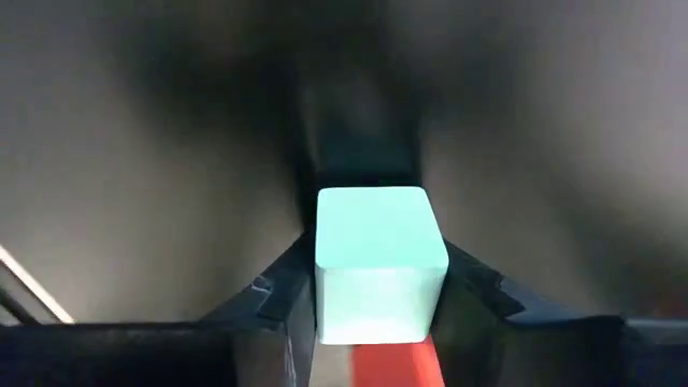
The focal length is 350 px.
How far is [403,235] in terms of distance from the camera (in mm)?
85

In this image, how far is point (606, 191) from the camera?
0.109 metres

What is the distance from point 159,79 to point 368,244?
6.2 cm

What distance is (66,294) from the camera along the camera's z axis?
123mm

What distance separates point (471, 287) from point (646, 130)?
0.238 ft

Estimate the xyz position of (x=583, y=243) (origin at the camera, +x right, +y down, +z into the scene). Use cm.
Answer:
(8.4, 1.7, 12.2)

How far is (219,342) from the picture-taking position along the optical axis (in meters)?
0.035

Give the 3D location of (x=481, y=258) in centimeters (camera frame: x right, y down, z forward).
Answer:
(4.8, 2.3, 12.4)

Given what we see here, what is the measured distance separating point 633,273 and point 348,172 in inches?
4.74

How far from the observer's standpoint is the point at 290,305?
2.51 inches

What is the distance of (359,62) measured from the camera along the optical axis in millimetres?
82

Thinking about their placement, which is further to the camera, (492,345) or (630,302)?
(630,302)

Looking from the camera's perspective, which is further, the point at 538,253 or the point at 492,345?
the point at 538,253

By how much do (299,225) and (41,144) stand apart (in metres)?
0.071

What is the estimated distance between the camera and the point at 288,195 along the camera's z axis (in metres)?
0.103

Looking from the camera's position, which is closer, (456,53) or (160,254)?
(456,53)

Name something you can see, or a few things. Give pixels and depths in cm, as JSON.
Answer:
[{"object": "pale green cube", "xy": [381, 258], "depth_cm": 7.9}]

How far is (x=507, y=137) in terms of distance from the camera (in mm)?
96
